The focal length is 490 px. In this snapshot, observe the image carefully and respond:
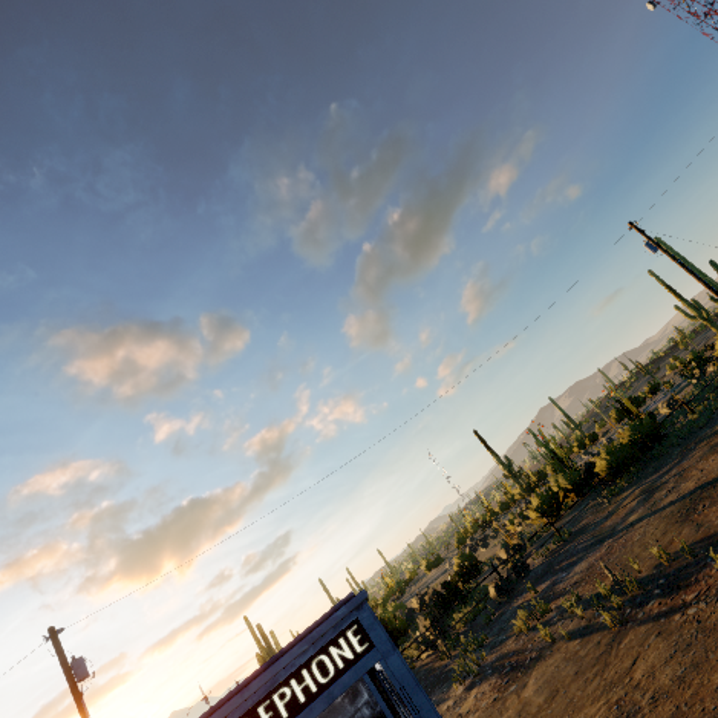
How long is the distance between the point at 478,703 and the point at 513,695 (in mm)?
1319

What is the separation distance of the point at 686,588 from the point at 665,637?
1.14 m

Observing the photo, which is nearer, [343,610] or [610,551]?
[343,610]

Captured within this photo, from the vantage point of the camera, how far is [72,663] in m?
17.9

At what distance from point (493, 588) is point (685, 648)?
1155 cm

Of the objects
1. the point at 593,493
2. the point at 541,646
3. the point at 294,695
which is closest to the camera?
the point at 294,695

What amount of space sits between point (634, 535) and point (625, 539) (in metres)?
0.34

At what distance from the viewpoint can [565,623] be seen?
31.6 ft

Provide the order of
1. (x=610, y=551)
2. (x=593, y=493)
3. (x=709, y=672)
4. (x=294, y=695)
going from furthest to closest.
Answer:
(x=593, y=493)
(x=610, y=551)
(x=709, y=672)
(x=294, y=695)

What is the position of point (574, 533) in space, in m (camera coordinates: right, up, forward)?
(7.89, -6.28, 17.17)

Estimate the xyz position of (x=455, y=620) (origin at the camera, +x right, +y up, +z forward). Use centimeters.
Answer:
(371, -965, 1820)

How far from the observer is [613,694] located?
5989 millimetres

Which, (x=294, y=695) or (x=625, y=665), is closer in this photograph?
(x=294, y=695)

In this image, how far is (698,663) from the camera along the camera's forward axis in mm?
5117

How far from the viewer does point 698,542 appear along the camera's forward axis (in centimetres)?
794

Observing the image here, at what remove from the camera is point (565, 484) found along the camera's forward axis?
954 inches

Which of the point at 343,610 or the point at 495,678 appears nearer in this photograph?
the point at 343,610

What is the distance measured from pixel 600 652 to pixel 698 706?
2956 mm

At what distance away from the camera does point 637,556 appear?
32.4 ft

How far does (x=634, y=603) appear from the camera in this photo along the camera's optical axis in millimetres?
7878

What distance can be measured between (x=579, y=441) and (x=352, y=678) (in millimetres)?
71842

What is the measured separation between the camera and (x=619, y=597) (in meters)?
8.07

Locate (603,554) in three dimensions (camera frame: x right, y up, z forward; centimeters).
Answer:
(616, -487, 1179)
